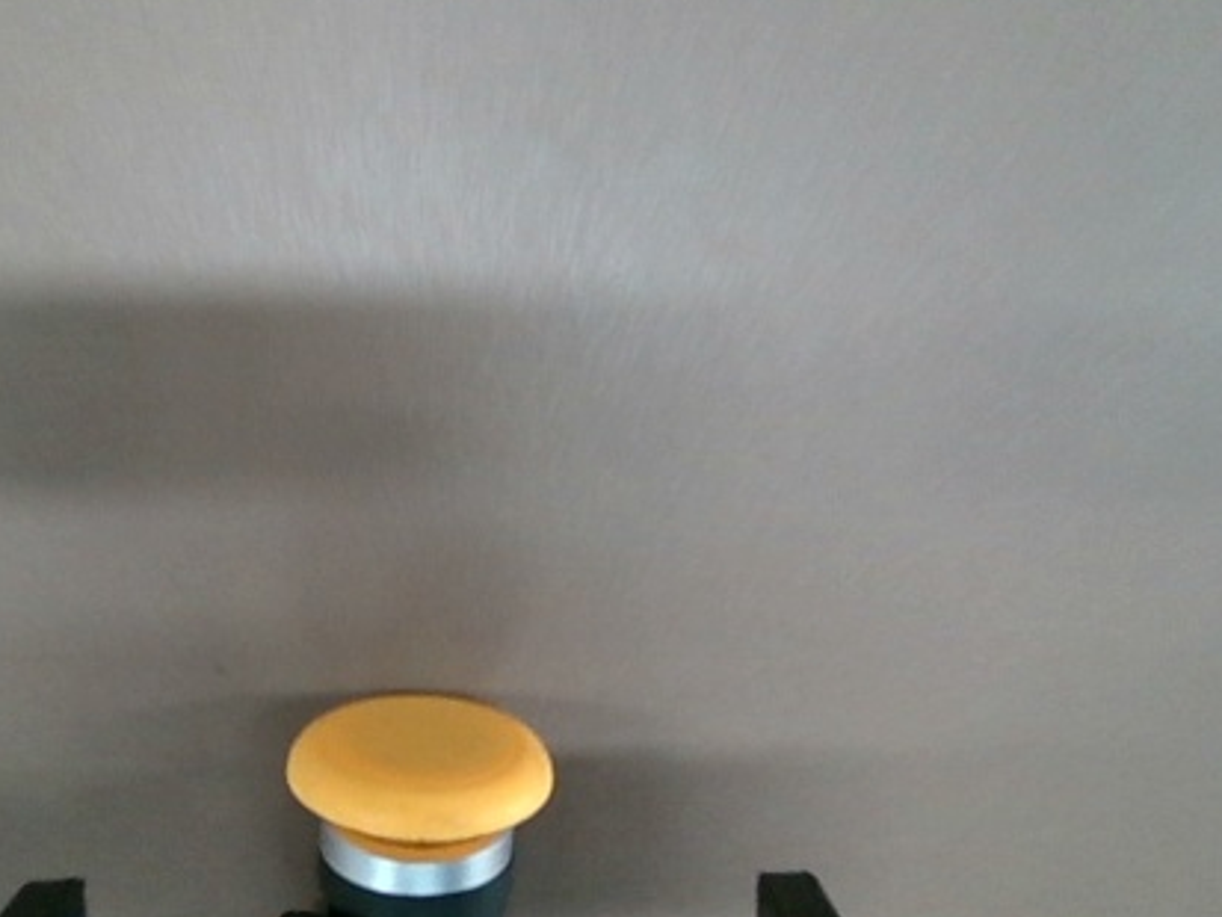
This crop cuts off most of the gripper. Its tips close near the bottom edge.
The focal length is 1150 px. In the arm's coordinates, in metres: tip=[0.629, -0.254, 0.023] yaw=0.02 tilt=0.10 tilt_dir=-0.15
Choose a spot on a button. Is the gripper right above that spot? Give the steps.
Button: pixel (409, 903)
Going straight down, the gripper lands at: (423, 897)
Gap right in the image: about -0.002 m
Gap up in the image: about 0.002 m
Image right, in the arm's axes = (cos(yaw), sin(yaw)) = (cos(0.02), sin(0.02)) = (1.000, 0.020)
Image up, in the arm's axes = (-sin(yaw), cos(yaw)) = (-0.020, 1.000)
Move = gap right * image right + gap up * image up = -0.002 * (1.000, 0.020) + 0.002 * (-0.020, 1.000) = (-0.002, 0.002) m
Goal = tip + move = (0.629, -0.254) + (-0.002, 0.002) = (0.627, -0.252) m
Distance to move = sqrt((-0.002)^2 + 0.002^2) = 0.003 m
Lined up (within 0.02 m)? 0.003 < 0.02, so yes
